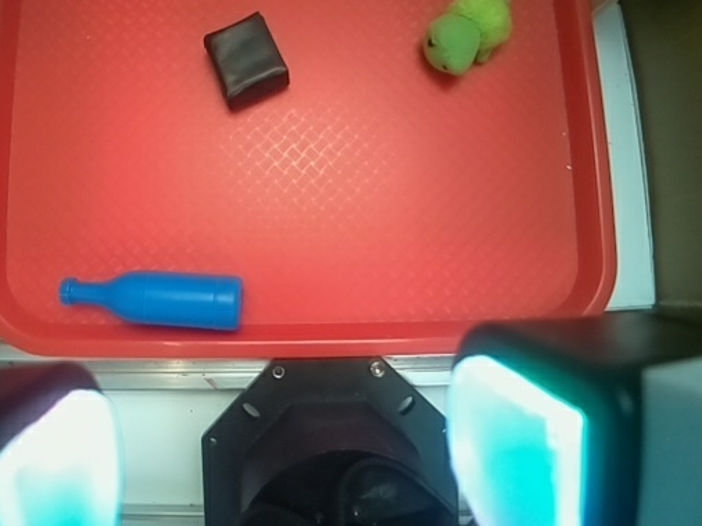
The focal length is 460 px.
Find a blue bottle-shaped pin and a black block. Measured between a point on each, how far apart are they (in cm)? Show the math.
Blue bottle-shaped pin: pixel (157, 301), depth ≈ 27.0 cm
Black block: pixel (247, 58), depth ≈ 28.3 cm
Gap across the image ≈ 15.8 cm
Depth gap = 28.3 - 27.0 = 1.3 cm
Straight-line distance = √(gap across the image² + depth gap²) = √(15.8² + 1.3²) = 15.9 cm
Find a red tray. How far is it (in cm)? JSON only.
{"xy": [285, 336], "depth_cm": 28.1}
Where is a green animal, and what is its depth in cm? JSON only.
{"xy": [466, 29], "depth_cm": 27.9}
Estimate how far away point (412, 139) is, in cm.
30.5
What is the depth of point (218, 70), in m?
0.288
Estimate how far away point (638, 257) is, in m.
0.306
